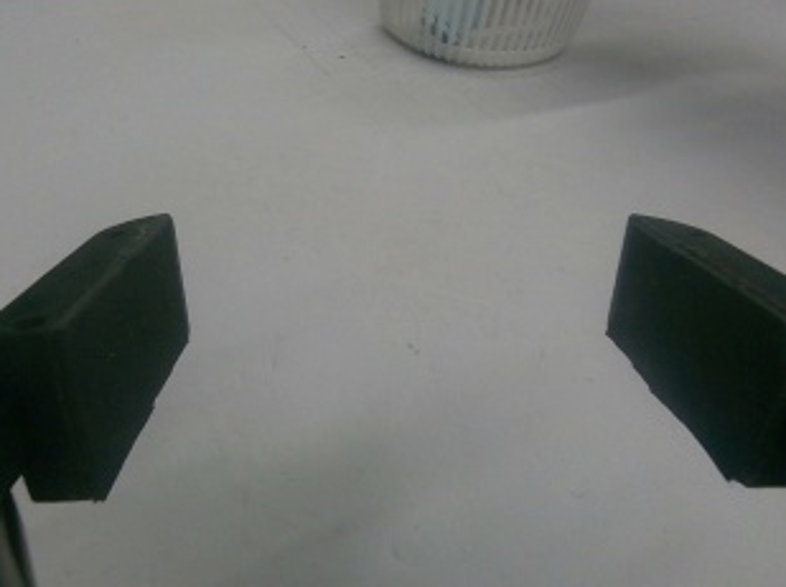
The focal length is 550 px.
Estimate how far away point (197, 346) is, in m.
0.163
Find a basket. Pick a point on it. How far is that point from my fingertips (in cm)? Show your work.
Where the fingertips would meet: pixel (396, 258), depth: about 10.8 cm
Basket: pixel (487, 26), depth: about 29.8 cm
Ahead = object depth - fingertip depth = 29.8 - 10.8 = 19.0 cm
Right of the fingertips: about 5.8 cm
Down from the fingertips: about -13.4 cm
Total distance = sqrt(ahead^2 + right^2 + down^2) = sqrt(19.0^2 + 5.8^2 + (-13.4)^2) = 24.0 cm
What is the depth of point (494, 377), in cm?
17.0
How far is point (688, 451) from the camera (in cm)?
16.1
